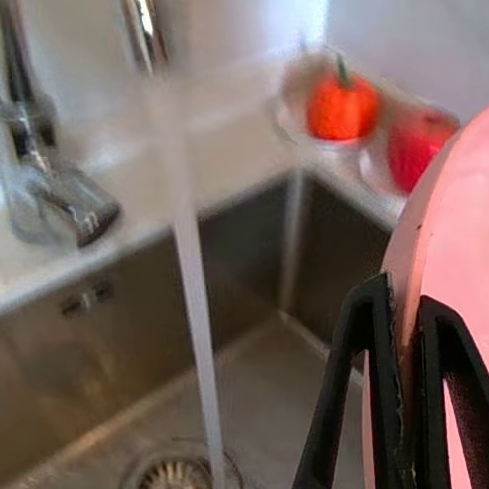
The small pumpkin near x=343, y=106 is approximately 71 mm in width.
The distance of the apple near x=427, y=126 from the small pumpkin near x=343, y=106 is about 100 mm.
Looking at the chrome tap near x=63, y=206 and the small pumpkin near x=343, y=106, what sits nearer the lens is the chrome tap.
